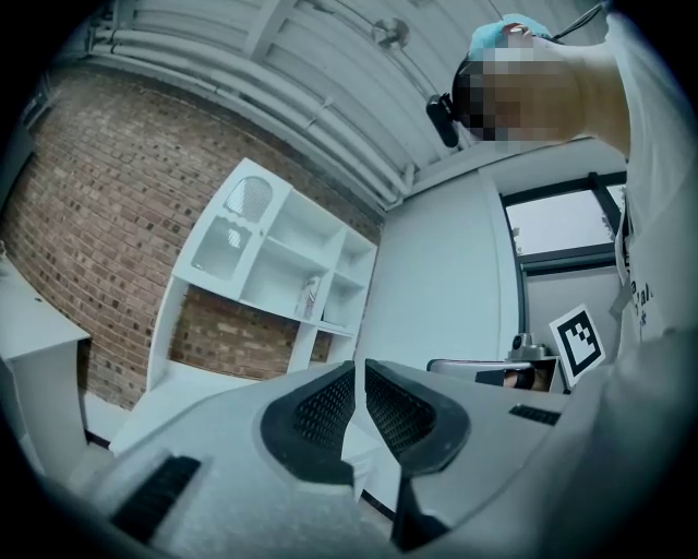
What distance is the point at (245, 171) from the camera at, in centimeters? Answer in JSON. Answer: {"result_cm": 62.6}
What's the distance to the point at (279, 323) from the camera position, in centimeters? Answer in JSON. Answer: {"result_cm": 98.2}
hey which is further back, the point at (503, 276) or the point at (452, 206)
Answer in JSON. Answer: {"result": "point at (452, 206)"}
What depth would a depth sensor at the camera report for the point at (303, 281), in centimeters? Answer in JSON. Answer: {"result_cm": 104.5}
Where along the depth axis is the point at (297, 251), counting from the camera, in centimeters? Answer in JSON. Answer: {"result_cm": 79.5}
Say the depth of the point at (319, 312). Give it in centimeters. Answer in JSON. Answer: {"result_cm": 84.9}
